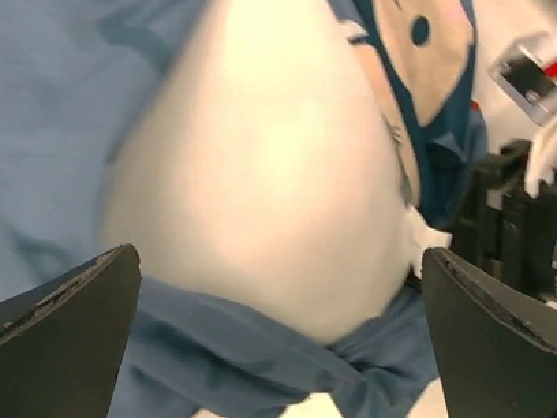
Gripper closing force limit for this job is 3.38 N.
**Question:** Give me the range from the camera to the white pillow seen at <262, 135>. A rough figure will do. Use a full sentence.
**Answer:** The depth of the white pillow seen at <262, 135> is 26 cm.

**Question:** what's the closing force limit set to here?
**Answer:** The gripper closing force limit is 3.38 N.

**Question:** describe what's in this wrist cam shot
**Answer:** A blurry, rounded off-white object like a pillow sits among blue fabric, with a dark gripper finger at each lower side and some black and red items at the right.

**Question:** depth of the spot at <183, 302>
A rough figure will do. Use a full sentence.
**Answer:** The camera is separated from the spot at <183, 302> by 24 cm.

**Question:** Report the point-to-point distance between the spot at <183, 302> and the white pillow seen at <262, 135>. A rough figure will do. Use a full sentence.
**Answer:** The spot at <183, 302> and the white pillow seen at <262, 135> are 9 cm apart.

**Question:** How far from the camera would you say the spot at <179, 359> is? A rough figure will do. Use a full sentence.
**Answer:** In this image, the depth of the spot at <179, 359> is roughly 25 cm.

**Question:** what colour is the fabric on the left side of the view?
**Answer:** Greyish blue

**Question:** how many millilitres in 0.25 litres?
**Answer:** 250 mL

